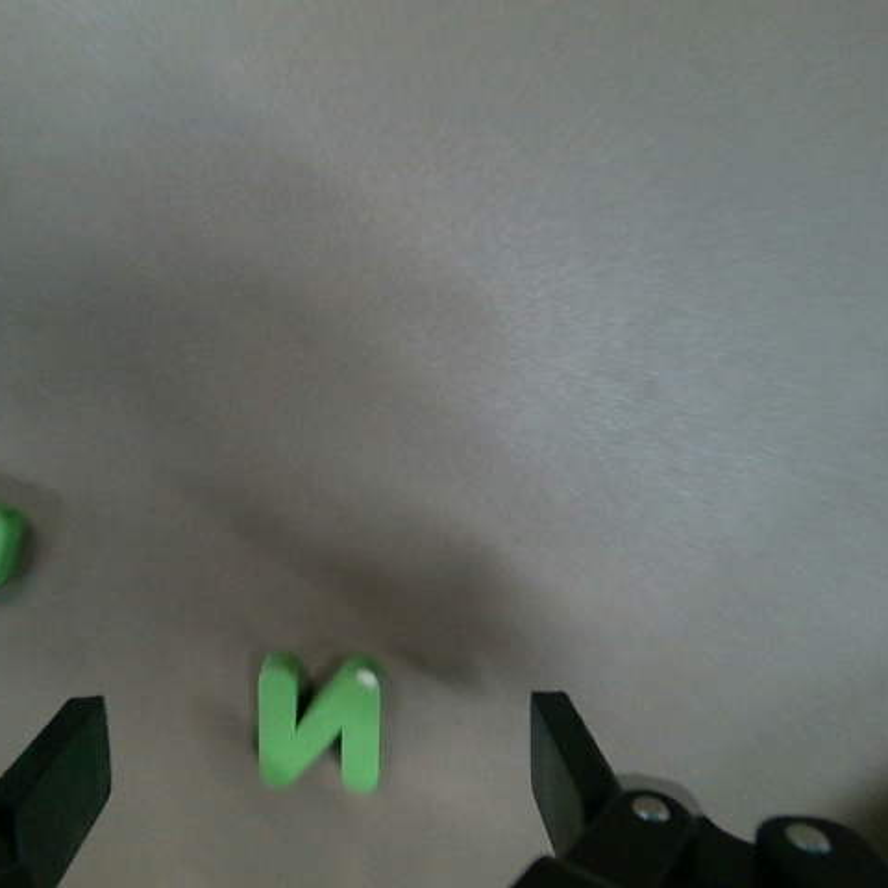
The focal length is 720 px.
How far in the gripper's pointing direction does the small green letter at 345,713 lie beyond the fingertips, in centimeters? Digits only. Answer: 0.5
